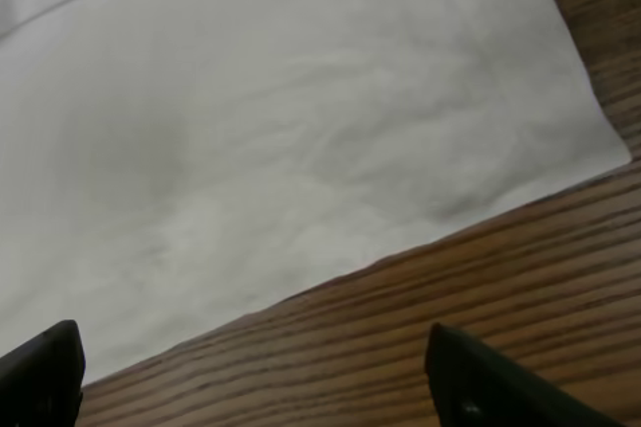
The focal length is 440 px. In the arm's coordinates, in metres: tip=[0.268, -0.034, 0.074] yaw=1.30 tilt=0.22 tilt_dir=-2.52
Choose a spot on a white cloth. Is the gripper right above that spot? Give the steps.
White cloth: at (246, 112)
Spot straight below the gripper: (300, 210)
Gap right in the image ≈ -0.023 m
Gap up in the image ≈ 0.038 m
Image right, in the arm's axes = (cos(yaw), sin(yaw)) = (cos(1.30), sin(1.30)) = (0.267, 0.964)
Image up, in the arm's axes = (-sin(yaw), cos(yaw)) = (-0.964, 0.267)
Move = gap right * image right + gap up * image up = -0.023 * (0.267, 0.964) + 0.038 * (-0.964, 0.267) = (-0.043, -0.012) m
Goal = tip + move = (0.268, -0.034) + (-0.043, -0.012) = (0.225, -0.046) m
Distance to move = sqrt((-0.043)^2 + (-0.012)^2) = 0.045 m
Lined up (within 0.02 m)? 0.045 >= 0.02, so no
